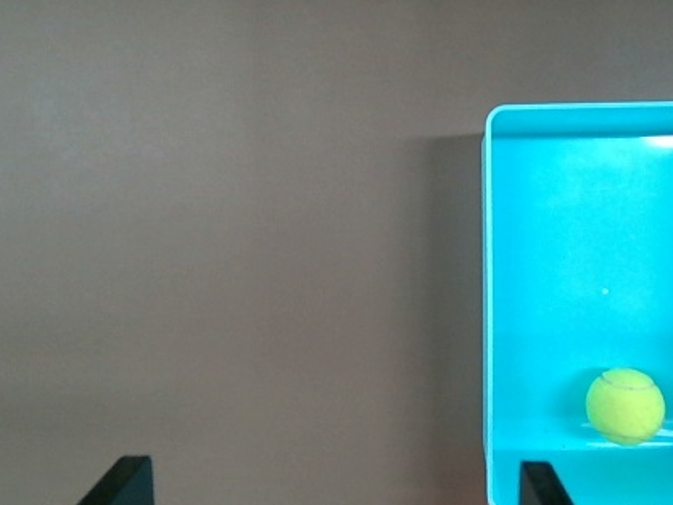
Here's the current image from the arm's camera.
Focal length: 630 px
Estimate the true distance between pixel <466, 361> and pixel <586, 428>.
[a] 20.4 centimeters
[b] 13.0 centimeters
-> b
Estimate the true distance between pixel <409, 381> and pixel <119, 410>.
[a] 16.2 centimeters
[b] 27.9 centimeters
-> b
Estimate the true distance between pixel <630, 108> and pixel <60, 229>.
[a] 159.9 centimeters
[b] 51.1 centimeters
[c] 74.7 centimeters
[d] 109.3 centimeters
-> b
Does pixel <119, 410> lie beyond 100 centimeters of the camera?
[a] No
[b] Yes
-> a
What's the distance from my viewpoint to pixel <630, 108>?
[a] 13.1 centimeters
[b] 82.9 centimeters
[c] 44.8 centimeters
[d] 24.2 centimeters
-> c
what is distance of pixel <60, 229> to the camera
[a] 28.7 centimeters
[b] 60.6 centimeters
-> b
